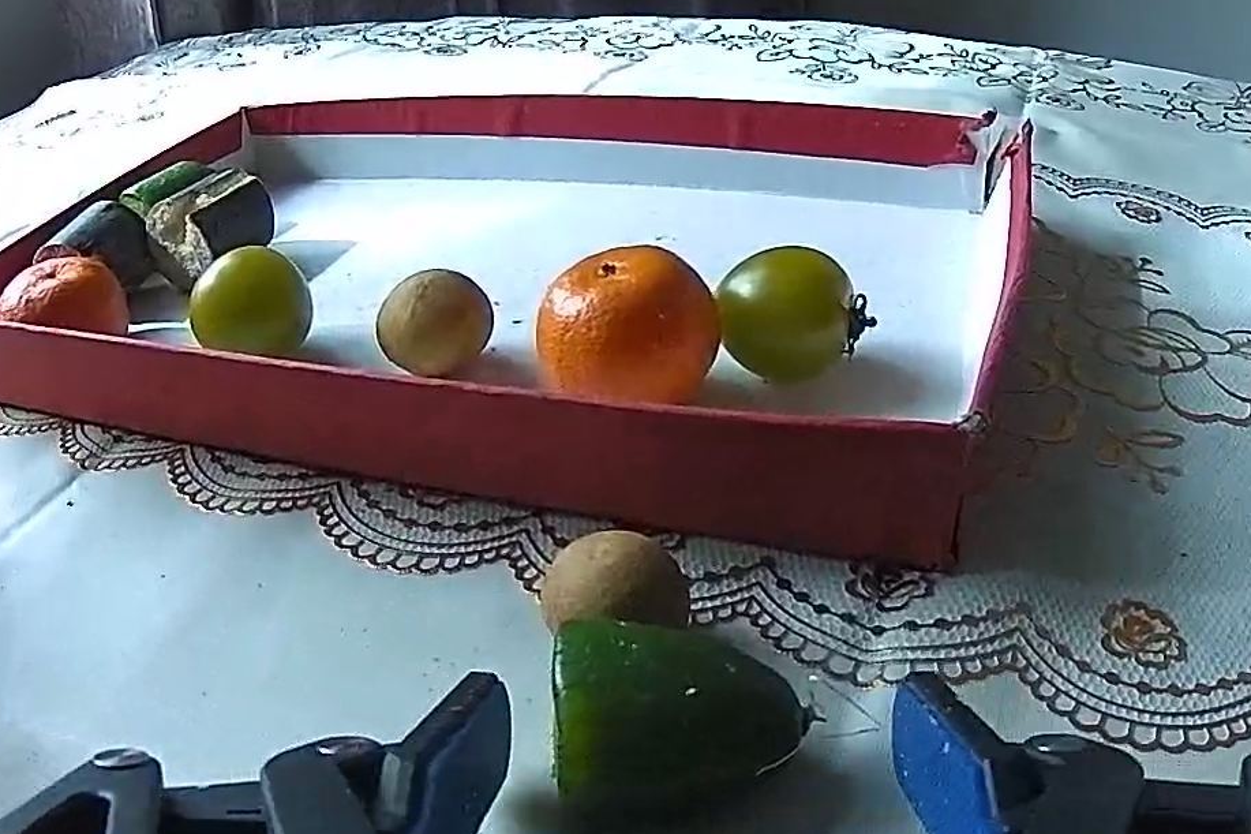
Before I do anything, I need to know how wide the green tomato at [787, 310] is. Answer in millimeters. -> 35 mm.
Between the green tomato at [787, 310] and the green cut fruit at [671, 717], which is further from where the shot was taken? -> The green tomato.
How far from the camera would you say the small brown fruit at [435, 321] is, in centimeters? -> 25.1 cm.
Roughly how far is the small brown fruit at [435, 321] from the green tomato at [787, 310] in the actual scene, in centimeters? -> 8.8 cm.
